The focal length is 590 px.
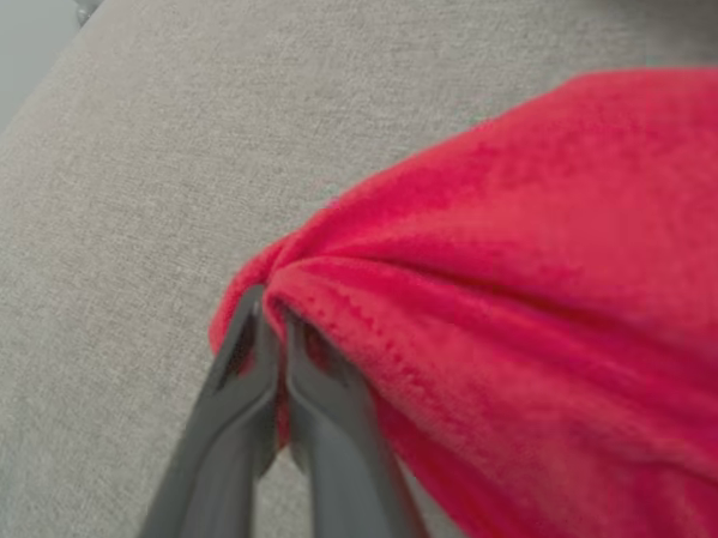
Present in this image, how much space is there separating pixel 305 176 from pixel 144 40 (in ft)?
0.686

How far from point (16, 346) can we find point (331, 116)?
0.575ft

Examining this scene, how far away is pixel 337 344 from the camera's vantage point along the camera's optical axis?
0.092 metres

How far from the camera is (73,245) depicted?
26.4 cm

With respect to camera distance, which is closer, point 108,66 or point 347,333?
point 347,333

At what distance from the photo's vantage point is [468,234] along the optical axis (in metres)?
0.109

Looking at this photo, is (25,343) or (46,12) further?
(46,12)

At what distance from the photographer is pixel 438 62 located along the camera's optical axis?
21.3cm

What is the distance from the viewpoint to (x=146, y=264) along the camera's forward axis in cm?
23.0

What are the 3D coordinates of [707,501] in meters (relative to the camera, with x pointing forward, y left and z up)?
(0.100, -0.053, -0.036)

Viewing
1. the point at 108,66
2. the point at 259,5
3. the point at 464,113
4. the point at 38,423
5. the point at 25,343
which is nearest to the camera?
the point at 464,113

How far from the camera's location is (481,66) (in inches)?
7.99

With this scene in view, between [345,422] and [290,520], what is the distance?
0.311 ft

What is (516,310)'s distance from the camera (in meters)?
0.106

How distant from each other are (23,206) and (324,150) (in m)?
0.203

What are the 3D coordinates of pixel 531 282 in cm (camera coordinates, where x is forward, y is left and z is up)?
(10.5, -2.8, -0.2)

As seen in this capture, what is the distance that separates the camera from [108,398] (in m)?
0.206

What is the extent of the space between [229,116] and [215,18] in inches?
3.82

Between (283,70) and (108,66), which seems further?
(108,66)

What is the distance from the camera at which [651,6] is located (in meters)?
0.185

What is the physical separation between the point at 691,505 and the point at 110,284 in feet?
0.679

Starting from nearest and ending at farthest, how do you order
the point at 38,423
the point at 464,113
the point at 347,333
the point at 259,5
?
the point at 347,333
the point at 464,113
the point at 38,423
the point at 259,5

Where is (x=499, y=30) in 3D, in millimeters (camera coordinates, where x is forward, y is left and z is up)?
(208, -47, 81)
